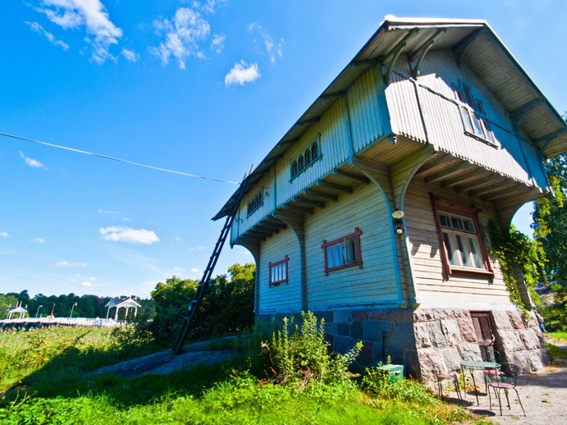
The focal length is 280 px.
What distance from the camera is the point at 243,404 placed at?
17.7 feet

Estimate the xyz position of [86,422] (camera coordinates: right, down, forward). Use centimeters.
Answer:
(-327, 349, 462)

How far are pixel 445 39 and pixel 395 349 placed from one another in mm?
10477

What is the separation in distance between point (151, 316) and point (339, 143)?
647 inches

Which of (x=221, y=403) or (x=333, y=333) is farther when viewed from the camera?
(x=333, y=333)

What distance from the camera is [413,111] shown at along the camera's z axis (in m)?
7.86

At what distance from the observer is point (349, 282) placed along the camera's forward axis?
29.7 ft

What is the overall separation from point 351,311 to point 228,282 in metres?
14.4

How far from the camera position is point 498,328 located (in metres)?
8.73

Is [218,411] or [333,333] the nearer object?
[218,411]

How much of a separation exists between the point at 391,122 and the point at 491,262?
6608 millimetres

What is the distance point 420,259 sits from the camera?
791 cm

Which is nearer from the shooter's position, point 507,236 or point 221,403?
point 221,403

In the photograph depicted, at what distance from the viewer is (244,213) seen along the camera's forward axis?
16.3 m

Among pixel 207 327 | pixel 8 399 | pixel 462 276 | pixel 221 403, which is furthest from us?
pixel 207 327

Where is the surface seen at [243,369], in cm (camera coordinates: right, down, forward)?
(-104, 407, 727)

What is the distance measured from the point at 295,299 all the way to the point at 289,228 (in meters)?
3.29

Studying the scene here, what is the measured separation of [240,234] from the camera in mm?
15861

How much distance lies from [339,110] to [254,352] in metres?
7.94

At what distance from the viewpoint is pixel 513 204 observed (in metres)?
10.8

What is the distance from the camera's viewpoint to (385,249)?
799 cm

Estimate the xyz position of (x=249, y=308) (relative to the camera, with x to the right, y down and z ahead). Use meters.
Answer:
(-2.32, 6.58, 19.32)

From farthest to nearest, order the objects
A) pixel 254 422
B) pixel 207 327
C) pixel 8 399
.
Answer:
pixel 207 327 → pixel 8 399 → pixel 254 422
